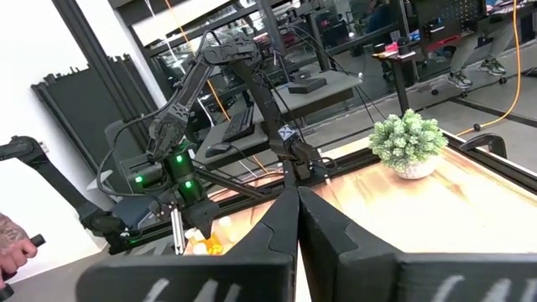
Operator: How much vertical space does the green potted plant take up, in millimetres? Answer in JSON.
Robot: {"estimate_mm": 128}
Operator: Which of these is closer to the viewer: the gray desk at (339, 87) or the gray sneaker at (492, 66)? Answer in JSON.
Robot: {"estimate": "gray desk"}
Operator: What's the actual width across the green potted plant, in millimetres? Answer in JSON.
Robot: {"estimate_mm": 139}
